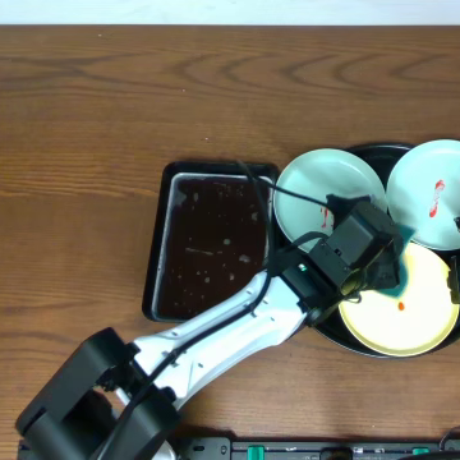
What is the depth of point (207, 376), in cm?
48.1
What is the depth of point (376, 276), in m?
0.720
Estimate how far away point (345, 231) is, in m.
0.616
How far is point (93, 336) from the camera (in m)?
0.438
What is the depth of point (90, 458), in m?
0.429
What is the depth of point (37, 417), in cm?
45.3
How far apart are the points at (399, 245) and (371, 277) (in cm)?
5.5
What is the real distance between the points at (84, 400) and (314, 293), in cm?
23.5
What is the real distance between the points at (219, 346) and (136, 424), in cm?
9.7
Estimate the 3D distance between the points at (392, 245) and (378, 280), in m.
0.047
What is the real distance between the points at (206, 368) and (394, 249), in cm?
32.9
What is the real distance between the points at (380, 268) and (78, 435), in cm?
40.4
